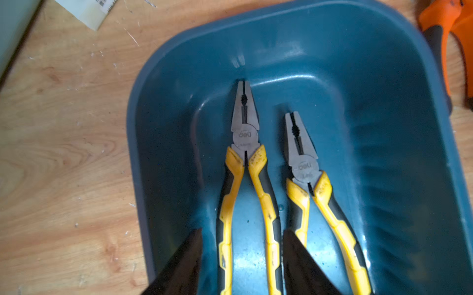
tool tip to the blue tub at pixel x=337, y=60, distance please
0.135 meters, roughly.
